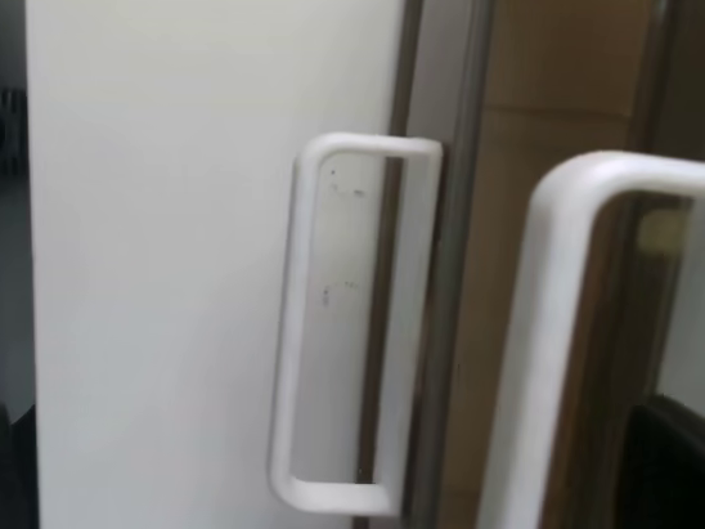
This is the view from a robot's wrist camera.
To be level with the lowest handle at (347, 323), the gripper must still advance 0.140 metres.
